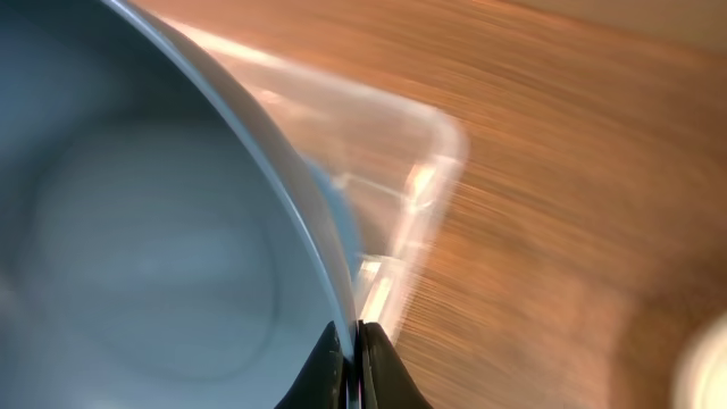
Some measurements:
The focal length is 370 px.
[request] Between the point at (599, 106) and the point at (616, 153), what's the distance?
A) 4.3 inches
B) 1.1 inches
C) 2.2 inches
[reply] C
[request] Where along the depth axis is the point at (643, 303), counting from the camera?
A) 3.9 inches
B) 5.7 inches
C) 12.5 inches
D) 8.5 inches
[reply] C
[request] am i right that the point at (599, 106) is further from camera than the point at (575, 391)
A) No
B) Yes
[reply] B
[request] Work out how far the point at (648, 264) is from the camera's viewpoint.
A) 13.0 inches
B) 20.1 inches
[reply] A
[request] What distance separates the point at (475, 142) from the camera?
A) 6.3 inches
B) 9.6 inches
C) 14.7 inches
D) 22.5 inches
[reply] C
[request] Depth to the point at (627, 128), please.
A) 1.5 inches
B) 3.2 inches
C) 14.6 inches
D) 6.8 inches
[reply] C
